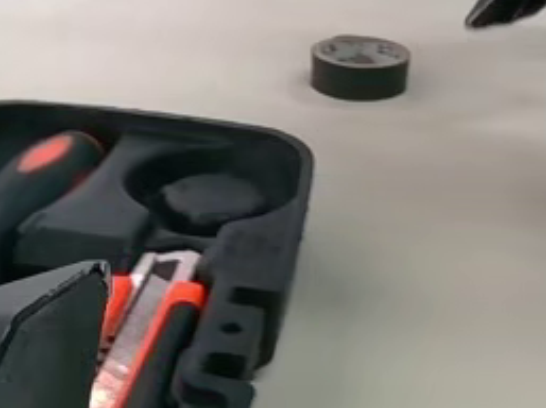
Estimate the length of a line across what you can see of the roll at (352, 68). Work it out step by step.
True size ≈ 4.9 cm
Endpoints: (311, 68), (408, 68)
Apparent size = 408 − 311 = 97 px
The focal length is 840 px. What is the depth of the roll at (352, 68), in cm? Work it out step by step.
Distance from the camera = focal length × true size ÷ apparent size = 840 × 4.9 ÷ 97 = 42.4 cm
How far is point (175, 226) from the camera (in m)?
0.27
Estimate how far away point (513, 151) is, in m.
0.36
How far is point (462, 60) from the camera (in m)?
0.47
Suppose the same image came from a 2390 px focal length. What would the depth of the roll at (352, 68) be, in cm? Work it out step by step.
Distance from the camera = focal length × true size ÷ apparent size = 2390 × 4.9 ÷ 97 = 120.7 cm
